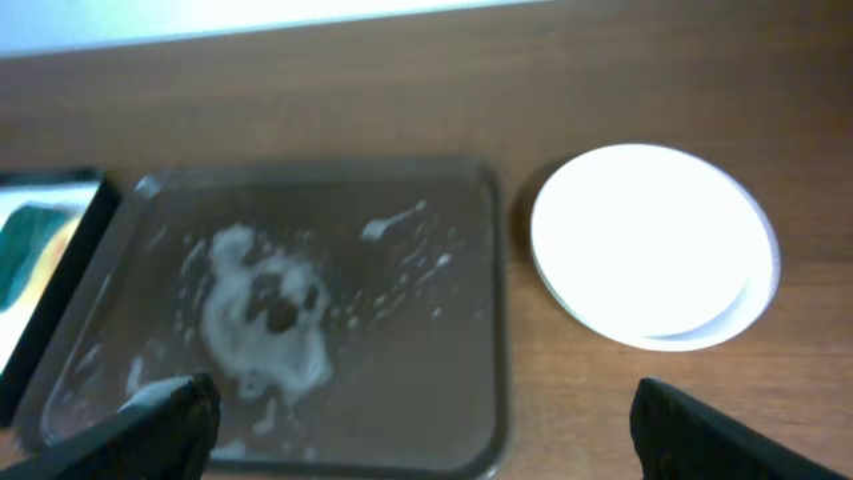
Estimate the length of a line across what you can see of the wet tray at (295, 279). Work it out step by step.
Physical size ~ 41.4 cm
Edges: (64, 318), (503, 318)
Size in pixels = 503 - 64 = 439 px
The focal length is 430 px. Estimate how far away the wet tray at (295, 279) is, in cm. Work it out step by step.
Distance = focal length * physical size / size in pixels = 430 * 41.4 / 439 = 40.6 cm
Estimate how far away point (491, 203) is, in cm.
42.5
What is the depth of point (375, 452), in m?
0.320
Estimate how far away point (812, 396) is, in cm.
30.5
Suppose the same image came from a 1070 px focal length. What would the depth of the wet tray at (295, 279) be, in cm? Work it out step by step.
Distance = focal length * physical size / size in pixels = 1070 * 41.4 / 439 = 100.9 cm
